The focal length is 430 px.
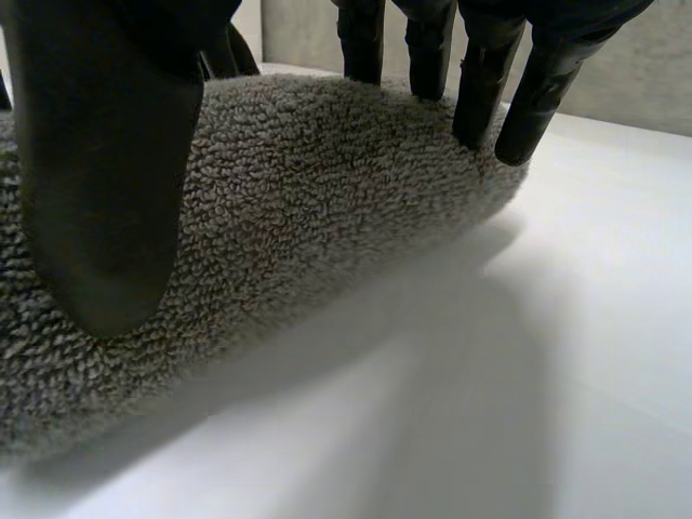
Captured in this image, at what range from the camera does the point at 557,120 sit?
1.831ft

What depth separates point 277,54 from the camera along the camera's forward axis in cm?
88.2

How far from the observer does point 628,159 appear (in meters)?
0.452

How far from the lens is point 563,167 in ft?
1.426

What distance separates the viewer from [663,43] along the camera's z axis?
19.92 inches

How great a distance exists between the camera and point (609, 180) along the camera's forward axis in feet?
1.342

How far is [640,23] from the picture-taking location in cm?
51.2

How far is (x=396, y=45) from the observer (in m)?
0.714

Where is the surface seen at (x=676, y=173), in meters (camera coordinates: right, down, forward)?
(0.336, -0.083, 0.424)

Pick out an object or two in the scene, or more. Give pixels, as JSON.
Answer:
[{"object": "towel", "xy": [315, 184]}]
